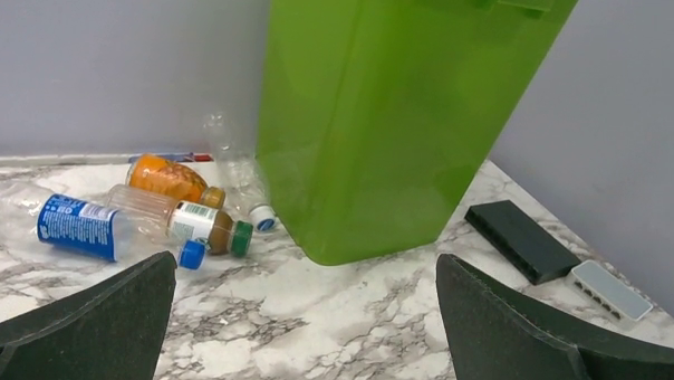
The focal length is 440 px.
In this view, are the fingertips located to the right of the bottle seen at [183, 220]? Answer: Yes.
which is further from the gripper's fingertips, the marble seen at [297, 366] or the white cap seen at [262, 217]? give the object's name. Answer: The white cap.
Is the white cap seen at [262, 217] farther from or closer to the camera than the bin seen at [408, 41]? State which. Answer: Farther.
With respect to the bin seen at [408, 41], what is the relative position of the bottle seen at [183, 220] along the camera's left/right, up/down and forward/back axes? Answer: Left 23.6 cm, down 16.1 cm and forward 11.5 cm.
